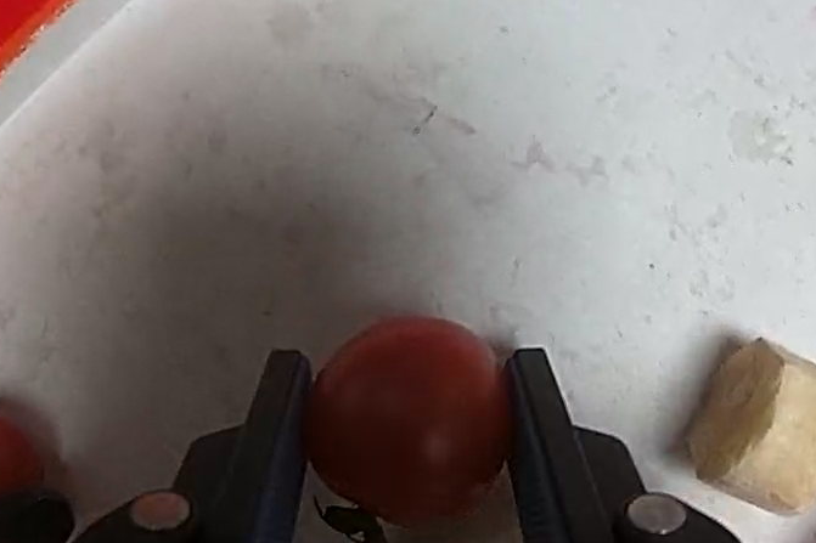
**What's the actual width across the red tomato at (406, 430), in inches? Format: JSON**
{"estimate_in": 1.2}

**How far back from the lens is the red tomato at (406, 430), in inches? Format: JSON**
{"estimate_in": 3.9}

